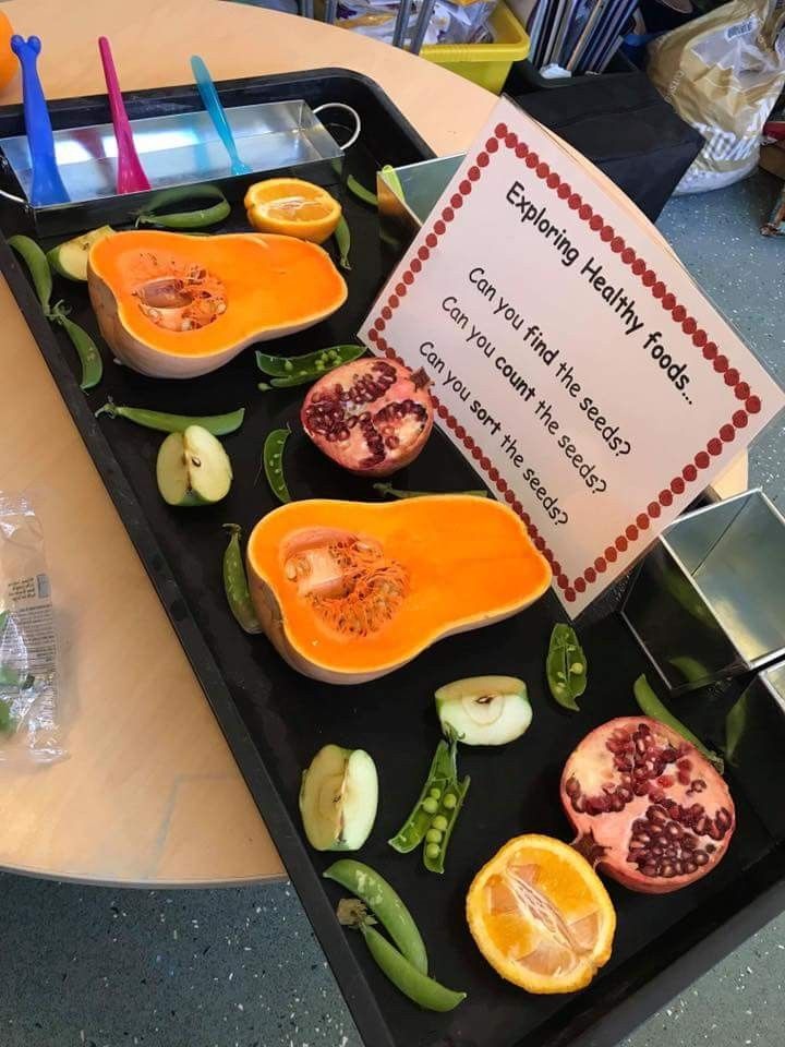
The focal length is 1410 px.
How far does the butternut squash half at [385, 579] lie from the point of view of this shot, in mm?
around 806 millimeters
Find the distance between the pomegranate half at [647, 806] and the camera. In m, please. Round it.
around 0.76 meters
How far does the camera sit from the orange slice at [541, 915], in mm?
around 734 millimeters
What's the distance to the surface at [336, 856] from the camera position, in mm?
around 751 millimeters
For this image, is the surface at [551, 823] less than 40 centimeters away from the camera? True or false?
false
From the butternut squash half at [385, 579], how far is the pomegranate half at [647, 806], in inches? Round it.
around 8 inches
